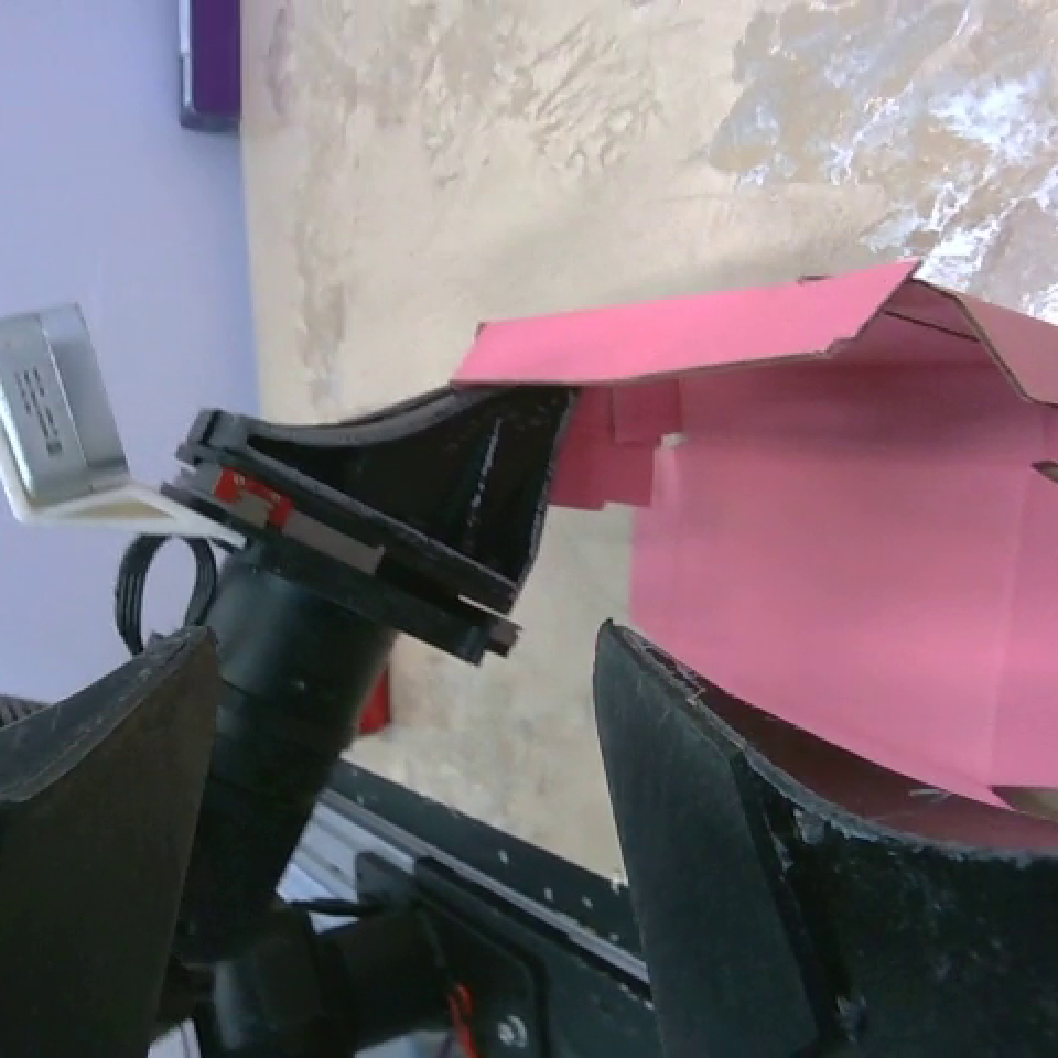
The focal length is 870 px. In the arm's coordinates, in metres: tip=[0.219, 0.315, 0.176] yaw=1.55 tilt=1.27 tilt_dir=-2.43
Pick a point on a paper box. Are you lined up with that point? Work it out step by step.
Paper box: pixel (856, 457)
Spot straight below the gripper: (983, 589)
Error right in the picture ≈ -0.036 m
Error up in the picture ≈ 0.033 m
Picture right, in the arm's axes = (cos(yaw), sin(yaw)) = (cos(1.55), sin(1.55)) = (0.021, 1.000)
Picture up, in the arm's axes = (-sin(yaw), cos(yaw)) = (-1.000, 0.021)
Move = error right × picture right + error up × picture up = -0.036 × (0.021, 1.000) + 0.033 × (-1.000, 0.021) = (-0.034, -0.035) m
New position = tip + move = (0.219, 0.315) + (-0.034, -0.035) = (0.185, 0.280) m
Length of the move = √((-0.034)² + (-0.035)²) = 0.049 m
Lined up (within 0.02 m)? 0.049 ≥ 0.02, so no
